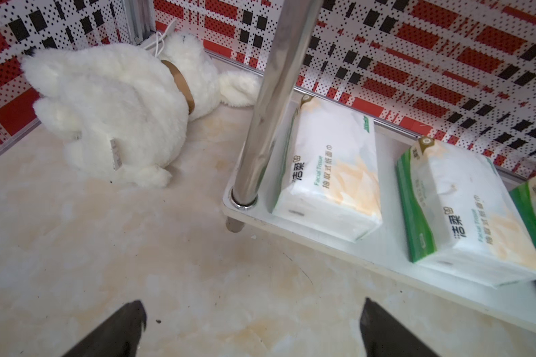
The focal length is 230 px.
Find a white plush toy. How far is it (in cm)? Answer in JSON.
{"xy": [120, 101], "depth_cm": 21.7}
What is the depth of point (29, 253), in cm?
23.2
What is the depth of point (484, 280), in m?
0.228
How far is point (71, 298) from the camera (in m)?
0.220
